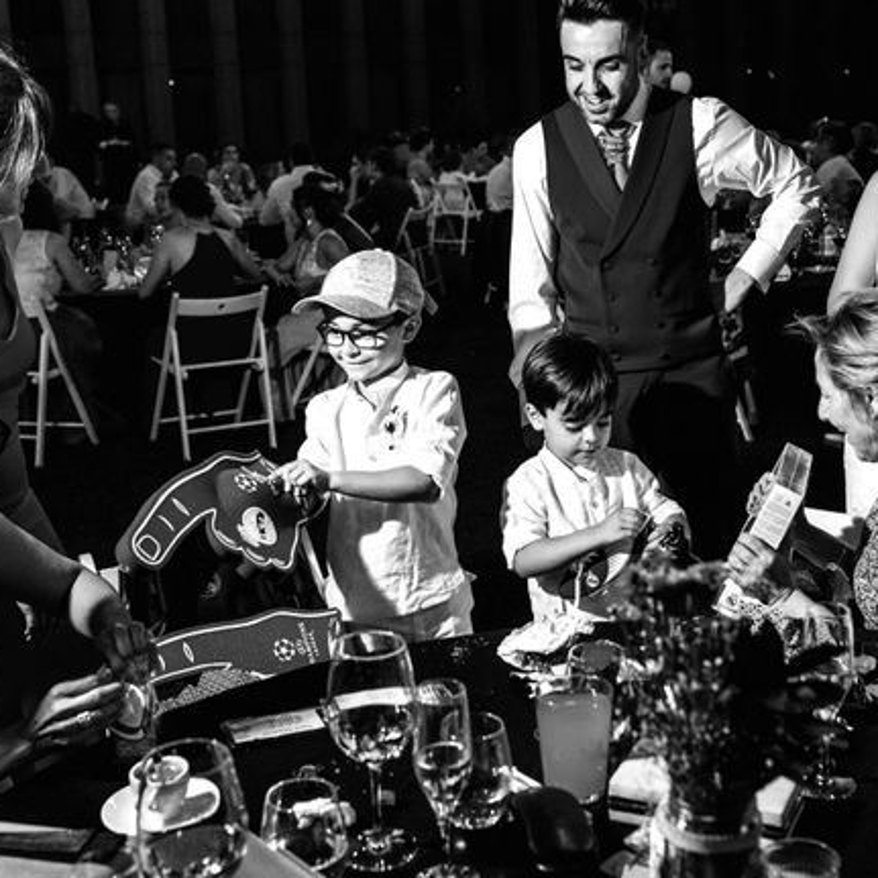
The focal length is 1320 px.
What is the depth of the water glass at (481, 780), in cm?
157.6
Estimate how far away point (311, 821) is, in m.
1.505
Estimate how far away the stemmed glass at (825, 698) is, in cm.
165.0
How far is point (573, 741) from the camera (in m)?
1.651
